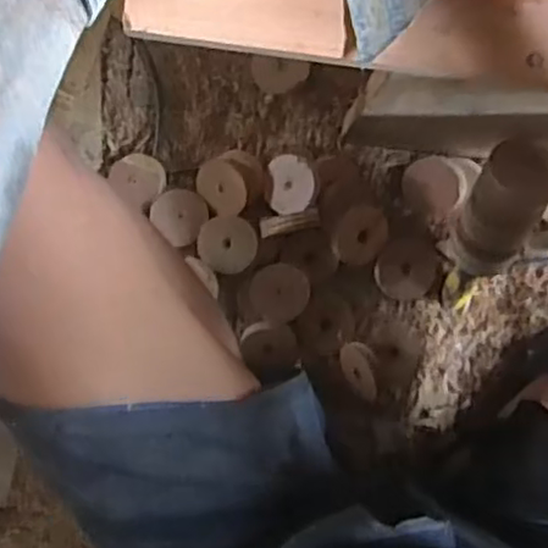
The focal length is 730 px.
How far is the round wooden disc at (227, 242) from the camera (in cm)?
63.8
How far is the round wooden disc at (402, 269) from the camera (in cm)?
64.2
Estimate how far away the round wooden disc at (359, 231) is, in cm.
63.6
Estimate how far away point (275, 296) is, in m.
0.632
